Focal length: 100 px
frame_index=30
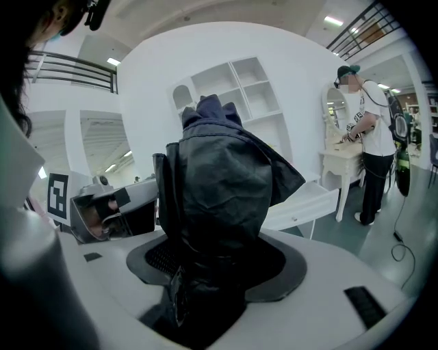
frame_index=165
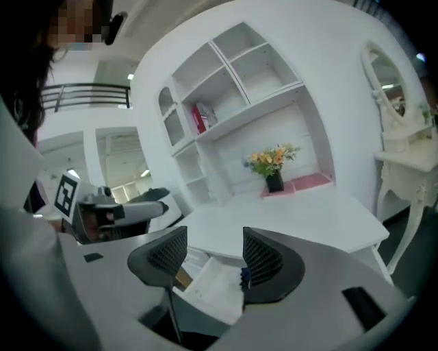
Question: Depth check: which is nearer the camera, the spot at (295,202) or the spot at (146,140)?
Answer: the spot at (295,202)

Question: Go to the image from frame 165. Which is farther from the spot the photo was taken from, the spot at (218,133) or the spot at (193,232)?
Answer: the spot at (218,133)

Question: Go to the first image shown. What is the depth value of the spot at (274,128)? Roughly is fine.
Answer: 102 cm

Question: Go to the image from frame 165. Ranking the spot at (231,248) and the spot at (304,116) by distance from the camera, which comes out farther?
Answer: the spot at (304,116)

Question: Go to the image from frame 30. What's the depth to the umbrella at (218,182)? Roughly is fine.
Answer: 7 cm

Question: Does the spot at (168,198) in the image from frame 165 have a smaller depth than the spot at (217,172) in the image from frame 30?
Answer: no

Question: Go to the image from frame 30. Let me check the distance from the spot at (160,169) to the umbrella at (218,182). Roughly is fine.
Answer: 4 cm

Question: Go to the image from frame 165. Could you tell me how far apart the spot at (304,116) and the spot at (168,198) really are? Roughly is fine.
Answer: 136 cm

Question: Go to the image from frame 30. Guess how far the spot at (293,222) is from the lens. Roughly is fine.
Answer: 44 cm

